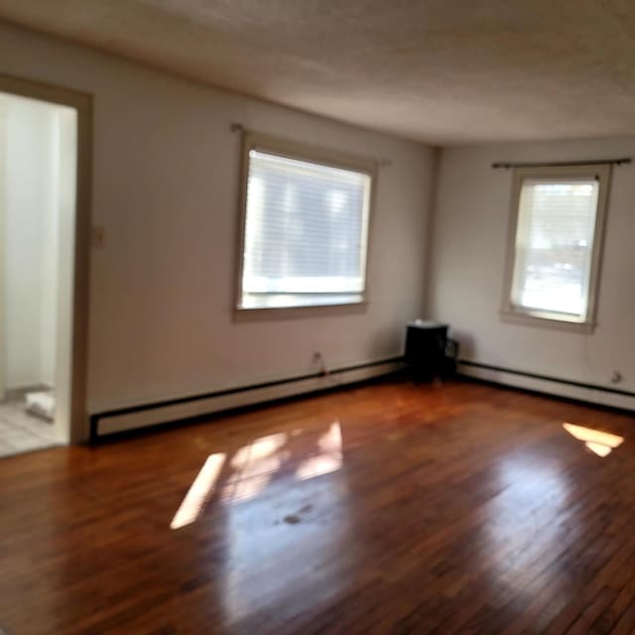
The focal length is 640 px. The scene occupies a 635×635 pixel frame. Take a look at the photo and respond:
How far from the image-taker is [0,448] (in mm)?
3830

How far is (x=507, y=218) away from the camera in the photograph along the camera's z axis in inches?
248

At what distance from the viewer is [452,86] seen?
4082 millimetres

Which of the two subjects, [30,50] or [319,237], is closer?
[30,50]

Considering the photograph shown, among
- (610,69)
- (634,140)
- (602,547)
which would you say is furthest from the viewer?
(634,140)

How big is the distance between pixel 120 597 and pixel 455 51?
3.00 metres

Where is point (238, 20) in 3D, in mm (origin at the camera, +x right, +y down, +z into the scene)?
(-377, -1420, 3057)

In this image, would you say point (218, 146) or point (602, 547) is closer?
point (602, 547)

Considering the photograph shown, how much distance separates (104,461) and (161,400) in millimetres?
769

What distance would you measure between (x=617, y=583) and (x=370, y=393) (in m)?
3.30

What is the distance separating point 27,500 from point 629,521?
9.99 feet

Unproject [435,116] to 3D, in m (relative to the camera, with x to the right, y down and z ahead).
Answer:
(0.93, -1.59, 5.07)

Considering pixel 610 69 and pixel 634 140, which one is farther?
pixel 634 140

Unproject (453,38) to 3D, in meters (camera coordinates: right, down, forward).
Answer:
(0.67, -1.37, 3.15)

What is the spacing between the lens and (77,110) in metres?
3.77

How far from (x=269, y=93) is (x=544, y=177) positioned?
9.34 ft

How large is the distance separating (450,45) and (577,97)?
1.40 m

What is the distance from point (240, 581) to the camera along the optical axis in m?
2.54

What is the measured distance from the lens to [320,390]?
5.73m

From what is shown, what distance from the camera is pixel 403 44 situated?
3.28m

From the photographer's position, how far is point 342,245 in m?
5.79

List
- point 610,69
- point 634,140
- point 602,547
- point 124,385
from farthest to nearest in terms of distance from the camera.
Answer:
point 634,140
point 124,385
point 610,69
point 602,547

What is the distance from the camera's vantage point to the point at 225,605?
2.37m
